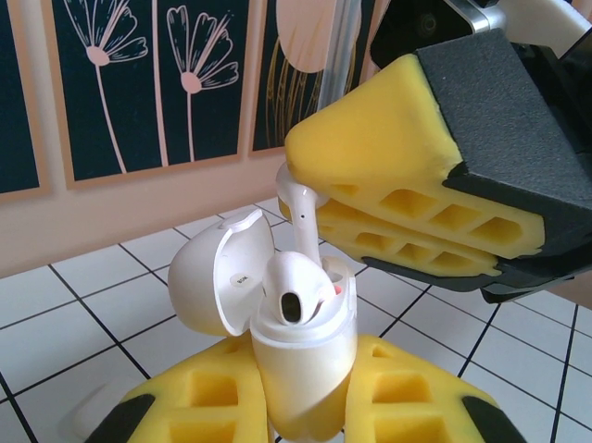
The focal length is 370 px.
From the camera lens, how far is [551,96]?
0.107 m

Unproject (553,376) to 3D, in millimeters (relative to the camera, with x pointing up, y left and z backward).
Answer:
(-196, -324, -457)

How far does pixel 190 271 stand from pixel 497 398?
0.466m

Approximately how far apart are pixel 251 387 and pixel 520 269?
3.21 inches

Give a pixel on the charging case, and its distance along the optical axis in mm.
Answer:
(301, 360), 66 mm

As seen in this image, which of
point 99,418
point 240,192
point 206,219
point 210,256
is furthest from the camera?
point 240,192

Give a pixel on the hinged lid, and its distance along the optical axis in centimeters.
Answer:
[215, 281], 6.7 centimeters

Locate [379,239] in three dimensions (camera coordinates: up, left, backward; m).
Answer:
(-0.005, -0.025, -0.110)

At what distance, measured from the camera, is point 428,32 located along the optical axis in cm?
14.9

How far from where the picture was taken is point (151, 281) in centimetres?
51.1

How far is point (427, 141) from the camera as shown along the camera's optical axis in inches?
3.07

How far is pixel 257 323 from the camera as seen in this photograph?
0.071 m

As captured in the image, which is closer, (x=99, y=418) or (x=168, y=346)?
(x=99, y=418)

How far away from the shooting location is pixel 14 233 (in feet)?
1.545

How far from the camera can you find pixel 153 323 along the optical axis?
44.1 cm

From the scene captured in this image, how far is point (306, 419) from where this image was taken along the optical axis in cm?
7.1

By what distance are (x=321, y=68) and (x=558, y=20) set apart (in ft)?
2.532

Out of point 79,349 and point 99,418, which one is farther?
point 79,349

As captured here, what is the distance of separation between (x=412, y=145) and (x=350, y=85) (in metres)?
0.841
